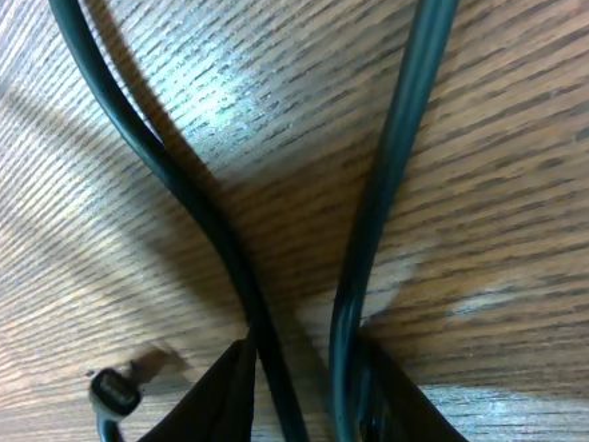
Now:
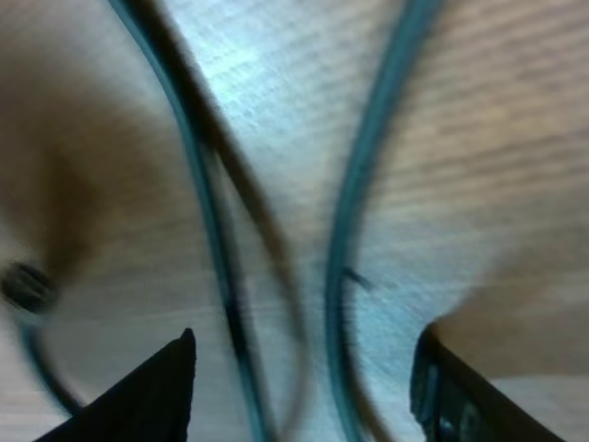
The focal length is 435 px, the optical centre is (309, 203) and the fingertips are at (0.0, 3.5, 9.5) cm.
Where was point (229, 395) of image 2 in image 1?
out of view
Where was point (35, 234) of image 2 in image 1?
[129, 342]
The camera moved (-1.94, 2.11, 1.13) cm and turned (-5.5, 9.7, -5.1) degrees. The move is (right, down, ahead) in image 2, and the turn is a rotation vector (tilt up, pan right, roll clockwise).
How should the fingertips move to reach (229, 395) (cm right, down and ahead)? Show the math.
Same point in image 1: out of view, so can't triangulate
Estimated depth ≈ 12.8 cm
Right of the camera = (x − centre x) × depth ÷ focal length = (229 − 309) × 12.8 ÷ 435 = -2.4 cm
Down from the camera = (y − centre y) × depth ÷ focal length = (395 − 203) × 12.8 ÷ 435 = 5.6 cm
From the fingertips = (right, down, depth) − fingertips = (-2.4, 5.6, 12.8) − (0.0, 3.5, 9.5) = (-2.4, 2.1, 3.3) cm
Is that point where the fingertips would close? no
